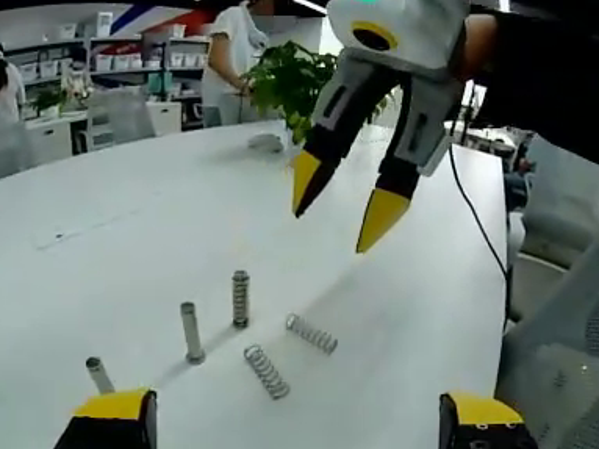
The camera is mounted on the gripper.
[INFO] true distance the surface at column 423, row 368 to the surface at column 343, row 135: 211 millimeters
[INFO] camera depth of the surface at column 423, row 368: 263 millimeters
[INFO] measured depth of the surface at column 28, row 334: 239 millimeters
